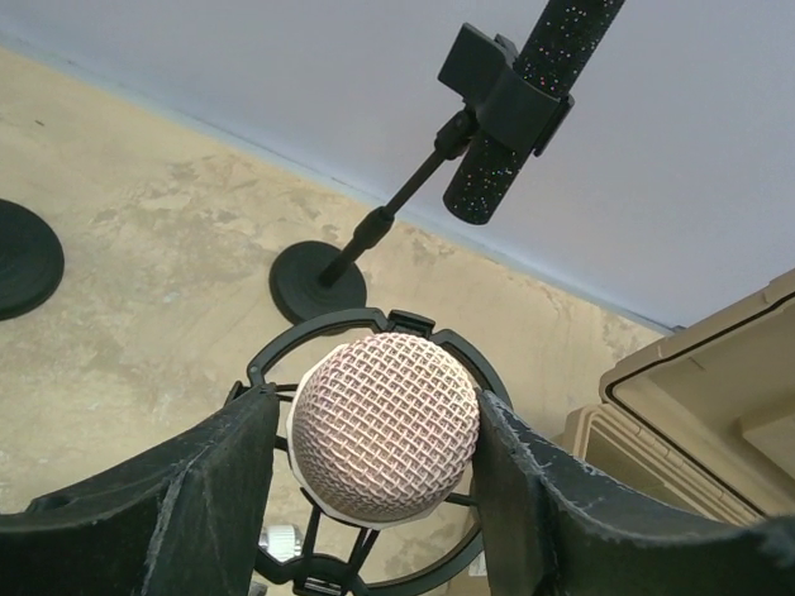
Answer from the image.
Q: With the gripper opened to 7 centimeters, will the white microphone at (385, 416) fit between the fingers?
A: yes
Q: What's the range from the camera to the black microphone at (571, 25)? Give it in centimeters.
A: The camera is 30.9 centimeters from the black microphone at (571, 25).
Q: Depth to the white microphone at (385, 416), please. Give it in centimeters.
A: Maybe 12.2 centimeters.
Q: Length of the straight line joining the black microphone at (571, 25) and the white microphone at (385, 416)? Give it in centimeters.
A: They're about 28.2 centimeters apart.
